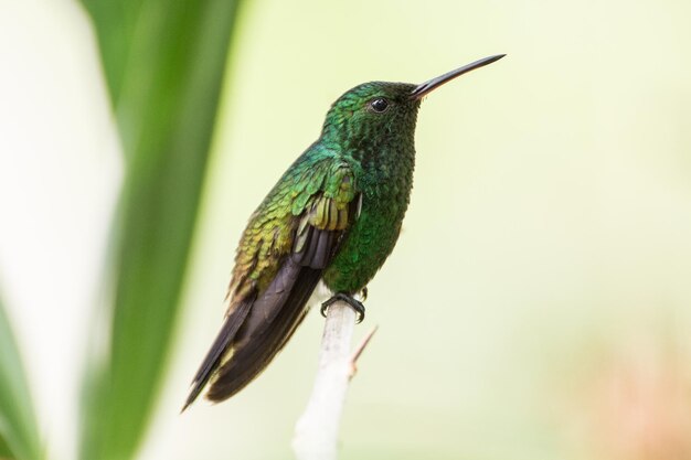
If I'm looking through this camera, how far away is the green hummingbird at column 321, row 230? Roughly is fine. 24 cm
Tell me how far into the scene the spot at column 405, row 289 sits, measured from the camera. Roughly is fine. 27 cm
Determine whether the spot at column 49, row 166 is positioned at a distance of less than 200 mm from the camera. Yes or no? No
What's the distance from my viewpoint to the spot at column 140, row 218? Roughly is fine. 23 cm
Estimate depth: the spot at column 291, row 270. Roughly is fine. 24 cm
